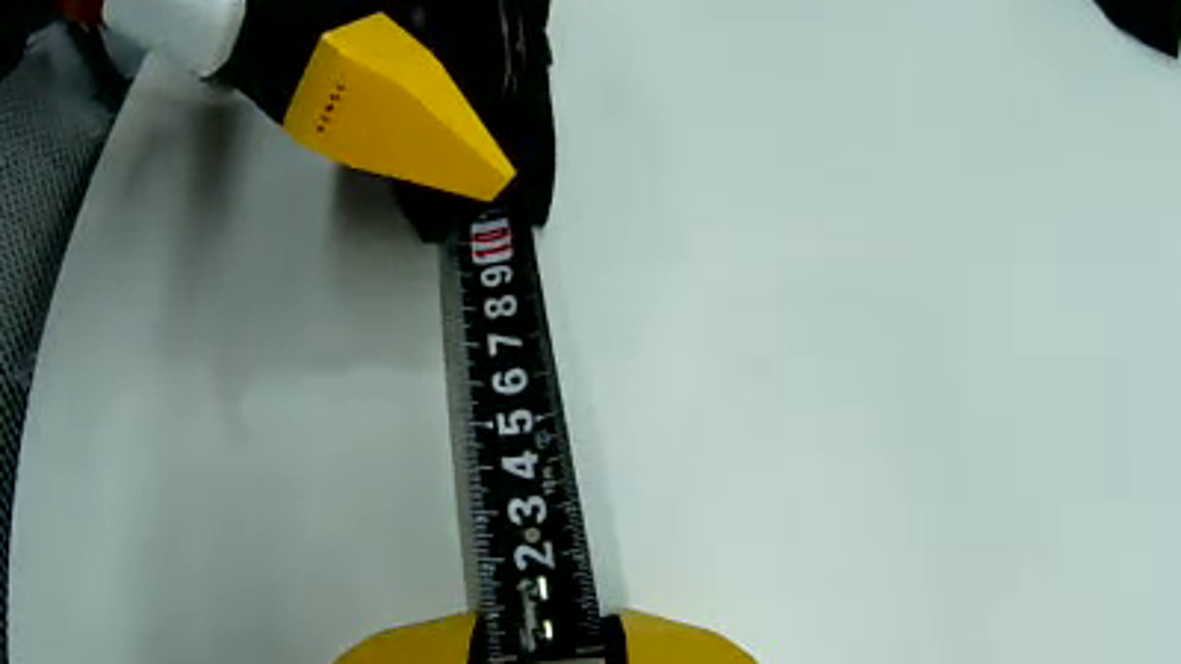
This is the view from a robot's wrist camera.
gripper opening for the tape measure = 22 millimeters
measured depth of the tape measure = 113 millimeters
